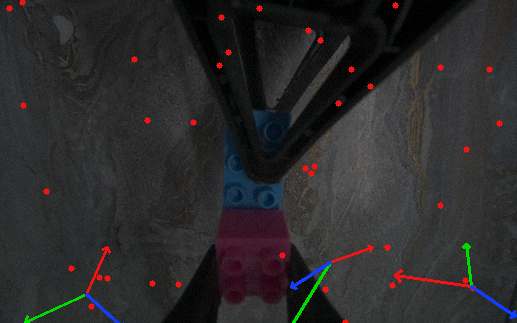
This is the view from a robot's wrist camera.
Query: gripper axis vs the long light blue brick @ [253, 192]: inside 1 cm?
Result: Nope.
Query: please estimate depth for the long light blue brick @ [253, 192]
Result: Approx. 9.3 cm.
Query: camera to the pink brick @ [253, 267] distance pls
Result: Approx. 8.0 cm.
